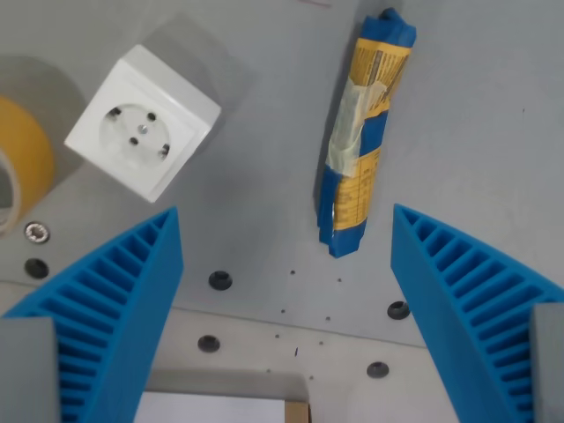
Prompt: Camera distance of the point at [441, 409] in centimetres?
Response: 46.5 centimeters

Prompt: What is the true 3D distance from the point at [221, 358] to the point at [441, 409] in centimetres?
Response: 19.6 centimeters

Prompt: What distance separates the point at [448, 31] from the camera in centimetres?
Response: 32.9 centimeters

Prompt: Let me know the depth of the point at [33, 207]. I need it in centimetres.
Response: 37.9 centimeters

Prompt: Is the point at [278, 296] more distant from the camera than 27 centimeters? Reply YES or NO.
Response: YES

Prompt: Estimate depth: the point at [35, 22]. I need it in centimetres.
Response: 32.4 centimeters

